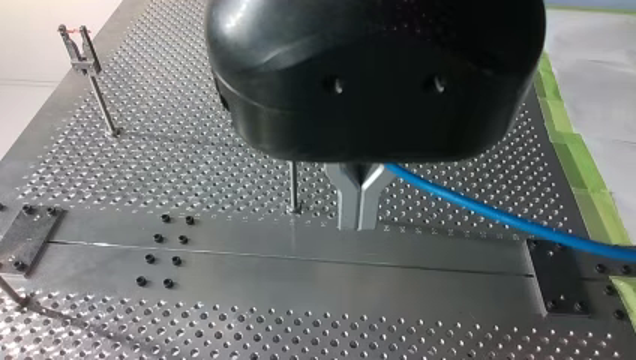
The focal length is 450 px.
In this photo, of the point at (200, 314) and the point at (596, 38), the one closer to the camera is the point at (200, 314).
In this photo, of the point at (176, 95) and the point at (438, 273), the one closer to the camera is the point at (438, 273).
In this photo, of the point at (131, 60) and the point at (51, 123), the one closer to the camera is the point at (51, 123).
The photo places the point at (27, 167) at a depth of 63 centimeters.
